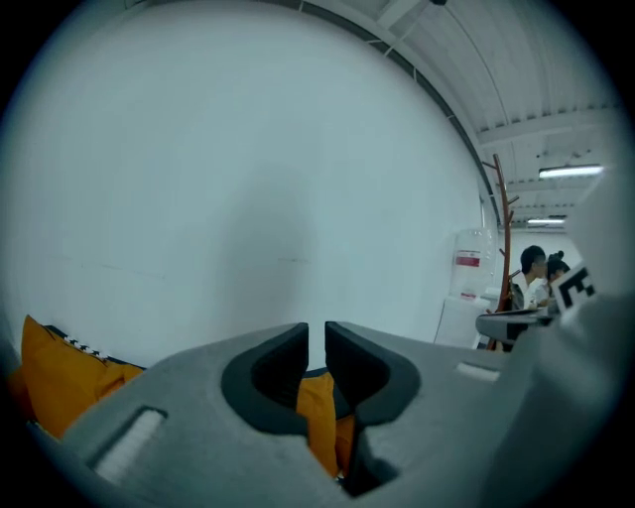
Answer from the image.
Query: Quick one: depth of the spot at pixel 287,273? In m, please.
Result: 0.402
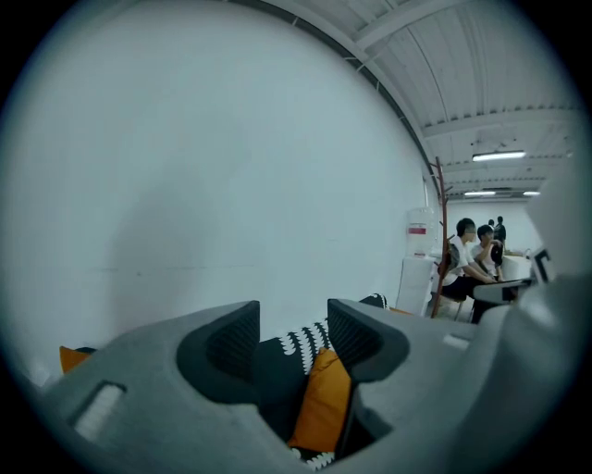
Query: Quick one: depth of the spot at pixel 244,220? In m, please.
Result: 0.399
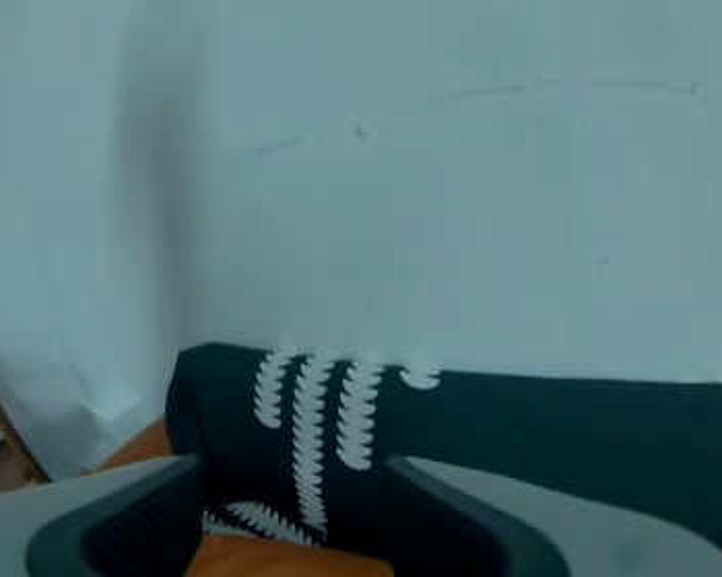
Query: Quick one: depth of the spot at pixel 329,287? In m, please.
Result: 0.376
